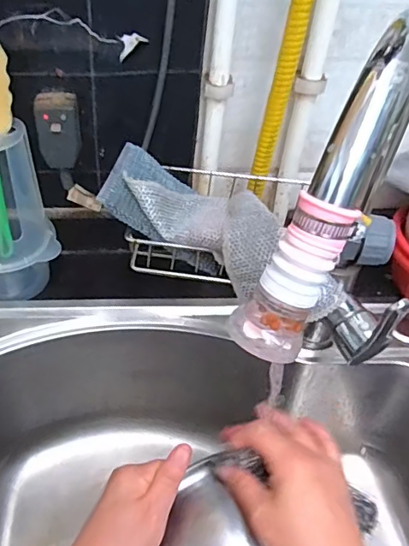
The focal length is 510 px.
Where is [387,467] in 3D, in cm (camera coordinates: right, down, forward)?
(20.9, 23.0, 61.3)

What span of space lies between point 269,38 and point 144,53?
0.124 m

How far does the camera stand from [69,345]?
559mm

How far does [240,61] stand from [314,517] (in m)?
0.416

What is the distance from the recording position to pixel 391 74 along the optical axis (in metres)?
0.243

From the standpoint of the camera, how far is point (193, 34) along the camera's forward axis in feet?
1.635

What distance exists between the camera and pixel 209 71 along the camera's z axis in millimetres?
507

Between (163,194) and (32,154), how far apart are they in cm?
17.9

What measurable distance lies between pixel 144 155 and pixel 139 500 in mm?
289

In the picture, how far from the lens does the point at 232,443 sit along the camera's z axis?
1.315 ft

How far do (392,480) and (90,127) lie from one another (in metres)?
0.525

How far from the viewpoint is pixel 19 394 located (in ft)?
1.795

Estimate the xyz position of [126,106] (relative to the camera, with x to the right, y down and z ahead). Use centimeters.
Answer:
(-8.5, -17.2, 53.4)

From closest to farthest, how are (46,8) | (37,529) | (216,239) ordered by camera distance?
(216,239) < (46,8) < (37,529)

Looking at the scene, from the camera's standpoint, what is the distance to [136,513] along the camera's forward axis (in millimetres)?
361

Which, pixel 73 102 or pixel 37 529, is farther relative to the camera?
pixel 37 529

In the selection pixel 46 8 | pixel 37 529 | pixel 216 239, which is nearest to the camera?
pixel 216 239

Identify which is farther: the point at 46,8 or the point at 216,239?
the point at 46,8

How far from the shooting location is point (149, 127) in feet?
1.803

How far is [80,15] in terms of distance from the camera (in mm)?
477

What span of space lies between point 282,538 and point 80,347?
0.312m

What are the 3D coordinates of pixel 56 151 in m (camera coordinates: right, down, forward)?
(-0.156, -0.124, 0.518)
